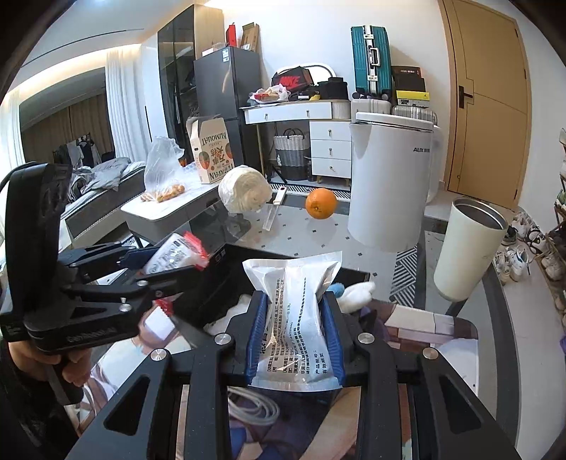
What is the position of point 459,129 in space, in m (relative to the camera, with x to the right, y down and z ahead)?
(1.488, -1.040, 1.310)

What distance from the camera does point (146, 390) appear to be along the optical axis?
0.050m

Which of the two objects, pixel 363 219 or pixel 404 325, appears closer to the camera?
pixel 404 325

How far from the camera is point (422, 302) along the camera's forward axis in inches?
9.94

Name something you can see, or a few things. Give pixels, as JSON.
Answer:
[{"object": "clear white packet", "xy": [295, 311]}]

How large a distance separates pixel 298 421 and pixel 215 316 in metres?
0.161

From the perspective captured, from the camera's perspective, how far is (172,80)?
5.850 ft

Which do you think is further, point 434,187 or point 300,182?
point 300,182

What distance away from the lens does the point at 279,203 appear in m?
0.523

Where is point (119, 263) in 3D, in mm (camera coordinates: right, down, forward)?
(-154, 16, 146)

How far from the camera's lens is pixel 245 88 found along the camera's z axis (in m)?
1.685

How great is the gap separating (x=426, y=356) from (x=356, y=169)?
1.070 ft

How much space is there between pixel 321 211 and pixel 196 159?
85.2cm

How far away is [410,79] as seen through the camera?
1.085m

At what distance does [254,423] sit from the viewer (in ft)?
0.488

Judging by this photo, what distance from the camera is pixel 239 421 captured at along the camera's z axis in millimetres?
150

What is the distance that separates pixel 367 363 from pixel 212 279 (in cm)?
21.9

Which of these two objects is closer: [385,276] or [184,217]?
[385,276]
